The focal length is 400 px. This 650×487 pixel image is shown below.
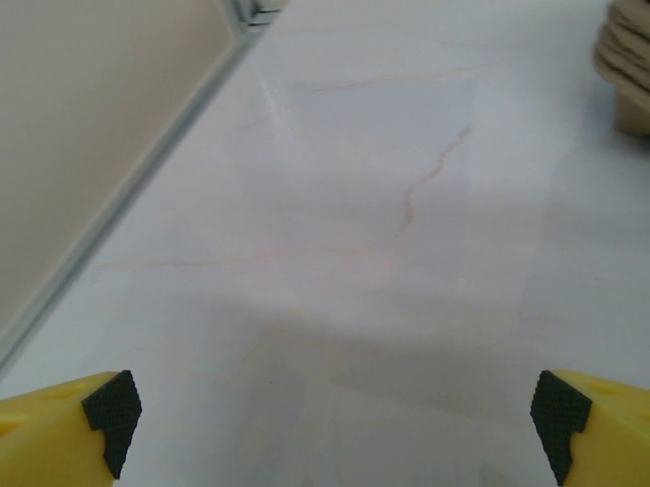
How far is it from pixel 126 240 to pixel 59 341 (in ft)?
0.221

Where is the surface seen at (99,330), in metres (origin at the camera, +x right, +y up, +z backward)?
(-0.120, -0.046, -0.209)

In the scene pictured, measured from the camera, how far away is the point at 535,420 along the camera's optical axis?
0.307 feet

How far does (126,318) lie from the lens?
0.210 meters

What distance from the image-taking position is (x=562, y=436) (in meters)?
0.083

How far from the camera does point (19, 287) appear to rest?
0.284 metres

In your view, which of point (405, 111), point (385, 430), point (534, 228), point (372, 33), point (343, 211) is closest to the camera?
point (385, 430)

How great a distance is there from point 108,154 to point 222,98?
0.375ft

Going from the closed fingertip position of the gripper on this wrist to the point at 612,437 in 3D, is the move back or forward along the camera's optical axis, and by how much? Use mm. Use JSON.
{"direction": "back", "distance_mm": 25}

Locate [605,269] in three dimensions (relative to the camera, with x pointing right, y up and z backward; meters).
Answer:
(0.121, -0.011, -0.170)

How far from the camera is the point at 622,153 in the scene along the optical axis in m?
0.205

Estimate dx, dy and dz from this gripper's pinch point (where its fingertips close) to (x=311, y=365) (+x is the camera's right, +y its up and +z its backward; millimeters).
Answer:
(-8, -18, -80)

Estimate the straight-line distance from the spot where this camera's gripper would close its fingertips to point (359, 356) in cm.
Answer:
8.0

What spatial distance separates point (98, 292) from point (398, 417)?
0.178 m

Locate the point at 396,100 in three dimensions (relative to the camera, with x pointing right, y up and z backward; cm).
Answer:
(4.9, 9.8, -27.4)

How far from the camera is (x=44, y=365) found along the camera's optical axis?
0.203 m

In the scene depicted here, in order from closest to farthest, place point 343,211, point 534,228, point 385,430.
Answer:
point 385,430 < point 534,228 < point 343,211

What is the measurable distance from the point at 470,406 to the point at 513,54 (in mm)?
246

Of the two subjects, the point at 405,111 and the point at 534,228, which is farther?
the point at 405,111

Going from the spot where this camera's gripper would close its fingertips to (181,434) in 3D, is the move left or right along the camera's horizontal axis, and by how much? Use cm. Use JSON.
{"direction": "left", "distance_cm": 6.2}

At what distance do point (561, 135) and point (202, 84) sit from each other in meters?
0.350

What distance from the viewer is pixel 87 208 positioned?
33.1cm

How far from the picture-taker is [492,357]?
159 mm

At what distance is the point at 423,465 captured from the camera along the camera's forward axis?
14.1 cm

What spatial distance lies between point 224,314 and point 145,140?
25.5 centimetres

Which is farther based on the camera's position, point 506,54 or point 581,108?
point 506,54

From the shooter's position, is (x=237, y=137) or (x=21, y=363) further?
(x=237, y=137)
